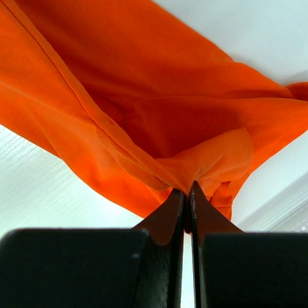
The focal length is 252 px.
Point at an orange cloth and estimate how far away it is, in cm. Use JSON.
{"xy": [165, 102], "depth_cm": 25.1}
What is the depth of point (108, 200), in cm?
28.6
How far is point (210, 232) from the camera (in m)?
0.07
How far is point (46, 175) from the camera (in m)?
0.26
